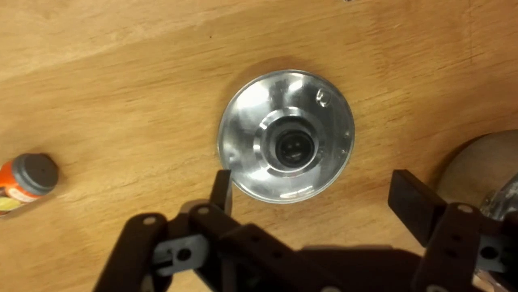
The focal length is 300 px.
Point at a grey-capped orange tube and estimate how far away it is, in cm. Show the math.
Position in the image: (32, 176)
Edge pixels: (13, 159), (33, 201)
Apparent span = √((33 − 13)² + (201 − 159)²) = 47 px
Physical span ≈ 2.7 cm
Depth = focal length × physical span ÷ apparent span = 300 × 2.7 ÷ 47 = 17.2 cm
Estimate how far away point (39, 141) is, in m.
0.19
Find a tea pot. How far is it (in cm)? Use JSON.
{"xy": [506, 199], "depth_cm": 18.2}
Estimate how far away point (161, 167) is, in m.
0.21
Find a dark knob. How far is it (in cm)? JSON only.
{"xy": [294, 148], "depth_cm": 18.9}
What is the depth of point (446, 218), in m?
0.11
